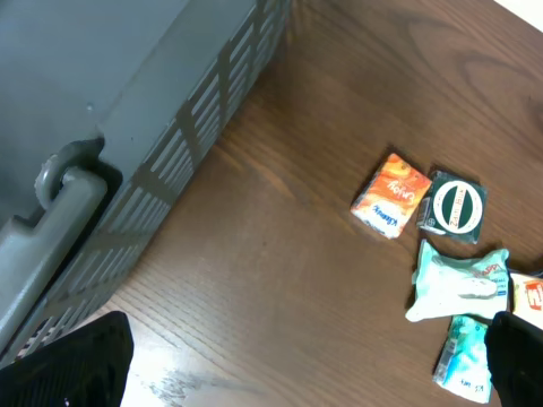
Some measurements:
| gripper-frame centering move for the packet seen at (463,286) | Right 16 cm, down 16 cm. |
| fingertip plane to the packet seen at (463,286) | 22 cm. |
